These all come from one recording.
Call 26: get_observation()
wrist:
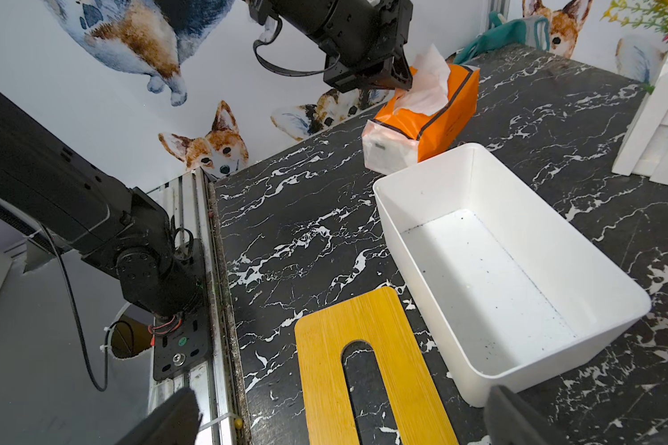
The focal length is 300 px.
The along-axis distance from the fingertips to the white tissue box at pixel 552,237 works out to 17.6 centimeters.
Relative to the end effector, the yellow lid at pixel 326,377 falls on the left.
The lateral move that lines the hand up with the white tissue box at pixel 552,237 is 18.6 centimeters right.
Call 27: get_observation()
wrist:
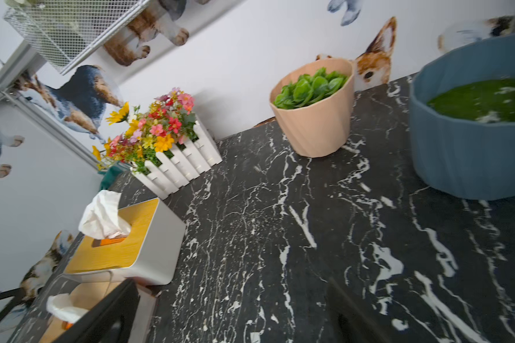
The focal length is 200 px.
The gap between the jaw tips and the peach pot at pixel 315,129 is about 29.9 centimeters.
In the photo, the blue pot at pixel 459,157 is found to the right of the gripper.
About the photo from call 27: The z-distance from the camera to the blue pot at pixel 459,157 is 19.1 centimeters.
